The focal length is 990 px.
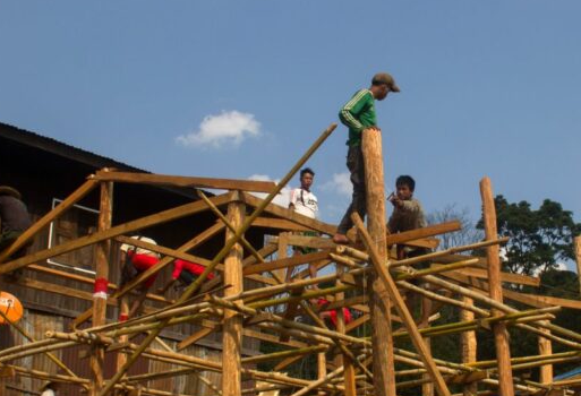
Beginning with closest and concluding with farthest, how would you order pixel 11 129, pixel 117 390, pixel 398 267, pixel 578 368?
pixel 398 267, pixel 117 390, pixel 11 129, pixel 578 368

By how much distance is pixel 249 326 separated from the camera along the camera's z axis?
365 inches

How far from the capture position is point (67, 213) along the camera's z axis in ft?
58.0

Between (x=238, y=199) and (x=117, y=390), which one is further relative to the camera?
(x=117, y=390)

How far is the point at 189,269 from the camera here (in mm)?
12437

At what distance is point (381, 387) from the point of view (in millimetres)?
8189

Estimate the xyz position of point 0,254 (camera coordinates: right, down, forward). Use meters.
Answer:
(-3.32, 0.65, 11.46)

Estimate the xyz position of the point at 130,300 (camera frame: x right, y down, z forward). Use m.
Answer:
(-2.05, 1.32, 12.75)

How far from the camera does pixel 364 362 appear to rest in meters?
10.9

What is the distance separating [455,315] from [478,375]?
25.5m

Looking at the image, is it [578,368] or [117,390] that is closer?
[117,390]

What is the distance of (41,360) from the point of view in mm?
17090

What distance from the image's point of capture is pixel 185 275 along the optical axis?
12544 mm

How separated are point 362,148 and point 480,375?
3275mm

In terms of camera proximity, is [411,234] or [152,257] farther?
[152,257]

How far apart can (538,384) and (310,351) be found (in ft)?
9.34

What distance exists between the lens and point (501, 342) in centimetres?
935

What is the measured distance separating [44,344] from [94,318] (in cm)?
71

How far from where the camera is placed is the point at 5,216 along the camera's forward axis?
11.5 metres

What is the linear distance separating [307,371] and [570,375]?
677 cm

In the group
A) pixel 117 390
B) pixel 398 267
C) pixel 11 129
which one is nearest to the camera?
pixel 398 267

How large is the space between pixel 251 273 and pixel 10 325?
4100mm

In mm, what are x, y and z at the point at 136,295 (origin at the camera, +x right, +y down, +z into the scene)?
(-1919, 1227, 12355)
